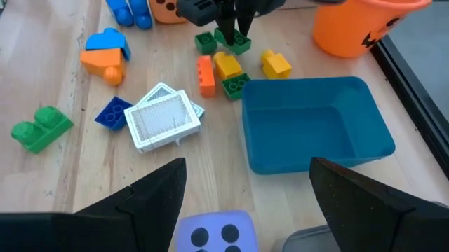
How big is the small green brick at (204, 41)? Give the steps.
Actual size ≈ 4.1 cm
Opposite edges: (202, 33), (209, 53)
Size in the image = √((209 - 202)² + (53 - 33)²) = 21 px
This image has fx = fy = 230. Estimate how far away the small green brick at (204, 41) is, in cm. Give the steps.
Depth = focal length · actual size / size in the image = 230 · 4.1 / 21 = 44.9 cm
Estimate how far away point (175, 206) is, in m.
0.088
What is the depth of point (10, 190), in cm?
29.3
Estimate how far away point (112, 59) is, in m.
0.365
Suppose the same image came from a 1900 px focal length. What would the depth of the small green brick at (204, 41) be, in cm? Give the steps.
Depth = focal length · actual size / size in the image = 1900 · 4.1 / 21 = 371.0 cm
